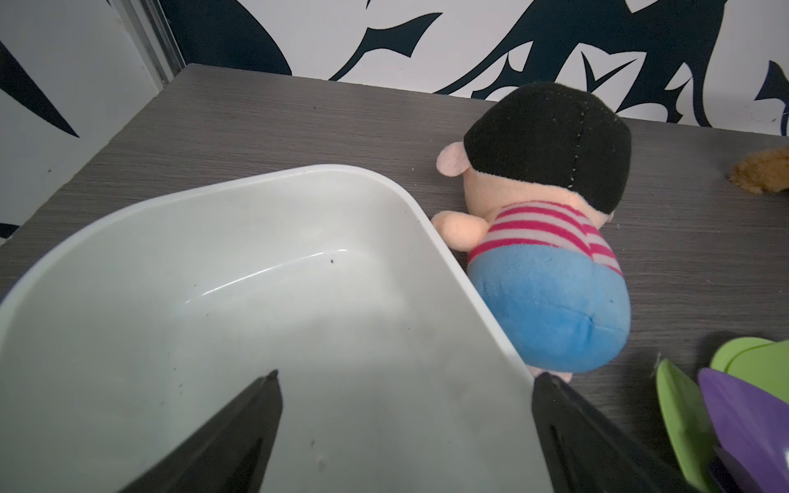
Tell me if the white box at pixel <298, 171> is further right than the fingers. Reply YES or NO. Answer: NO
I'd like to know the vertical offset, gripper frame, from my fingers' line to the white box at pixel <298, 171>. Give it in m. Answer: 0.050 meters up
